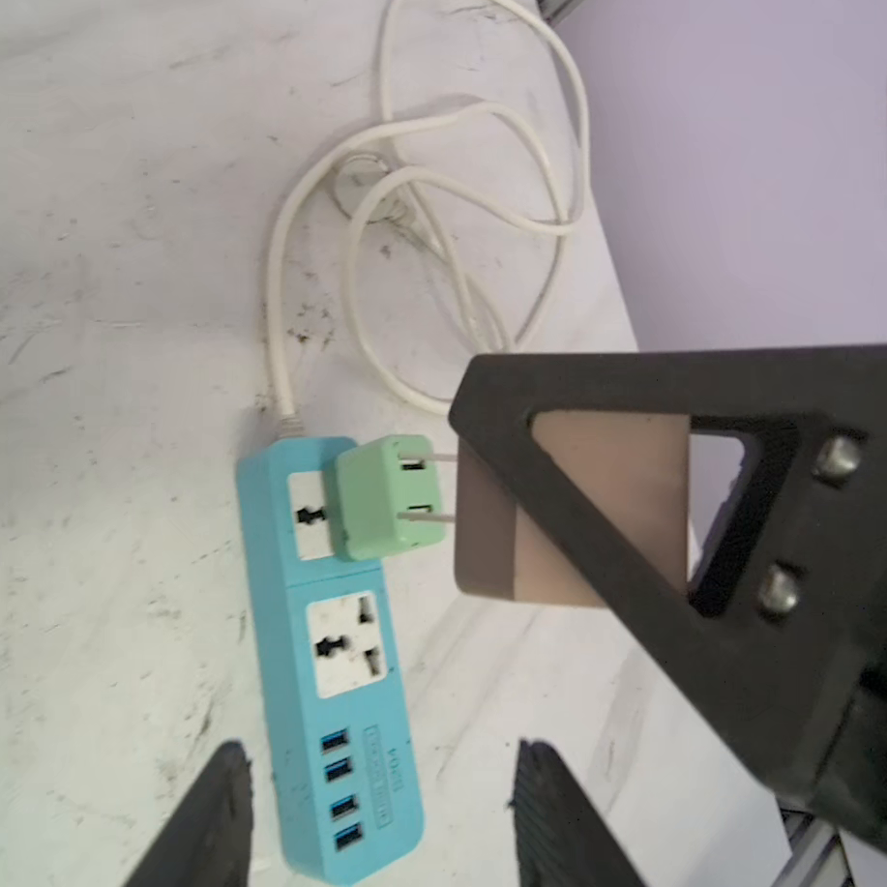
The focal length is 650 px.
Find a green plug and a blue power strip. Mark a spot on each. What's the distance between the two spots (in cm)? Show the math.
Green plug: pixel (387, 493), depth ≈ 24.4 cm
Blue power strip: pixel (348, 799), depth ≈ 25.1 cm
Gap in the image plane ≈ 11.2 cm
Depth gap = 25.1 - 24.4 = 0.7 cm
Straight-line distance = √(gap in the image plane² + depth gap²) = √(11.2² + 0.7²) = 11.2 cm
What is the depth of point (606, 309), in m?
0.53
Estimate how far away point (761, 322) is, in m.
0.54
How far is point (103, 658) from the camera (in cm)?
23.7
